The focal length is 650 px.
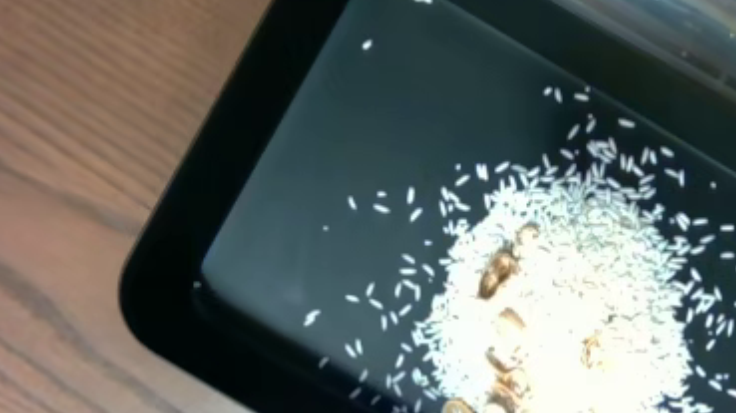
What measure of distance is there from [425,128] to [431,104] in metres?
0.010

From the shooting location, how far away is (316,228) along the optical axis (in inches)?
11.14

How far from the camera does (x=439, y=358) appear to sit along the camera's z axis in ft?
0.887

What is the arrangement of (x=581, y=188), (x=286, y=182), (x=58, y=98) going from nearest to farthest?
(x=581, y=188) < (x=286, y=182) < (x=58, y=98)

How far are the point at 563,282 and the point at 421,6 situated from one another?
0.129 meters

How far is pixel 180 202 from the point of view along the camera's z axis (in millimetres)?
263

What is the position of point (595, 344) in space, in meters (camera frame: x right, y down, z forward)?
(0.095, 0.057, 0.256)

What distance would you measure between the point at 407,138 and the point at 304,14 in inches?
2.45

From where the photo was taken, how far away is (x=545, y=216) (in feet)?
0.867

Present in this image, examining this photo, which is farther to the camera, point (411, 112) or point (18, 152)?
point (18, 152)

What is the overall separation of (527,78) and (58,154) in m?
0.204

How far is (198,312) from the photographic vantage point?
0.289 meters

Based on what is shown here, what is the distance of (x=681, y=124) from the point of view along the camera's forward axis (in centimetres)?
25.1

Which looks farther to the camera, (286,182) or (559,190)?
(286,182)

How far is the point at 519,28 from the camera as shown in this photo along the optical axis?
26.6 cm

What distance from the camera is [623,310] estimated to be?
0.256 metres

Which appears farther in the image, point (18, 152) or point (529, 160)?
point (18, 152)

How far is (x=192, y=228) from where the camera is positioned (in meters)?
0.276

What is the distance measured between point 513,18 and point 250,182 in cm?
12.9

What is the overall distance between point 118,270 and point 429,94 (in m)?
0.155

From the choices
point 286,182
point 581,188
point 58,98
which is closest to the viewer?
point 581,188

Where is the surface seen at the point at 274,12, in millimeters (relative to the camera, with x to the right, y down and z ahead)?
(-33, -71, 256)

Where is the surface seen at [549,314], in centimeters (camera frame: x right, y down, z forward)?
(7.6, 4.5, 26.1)
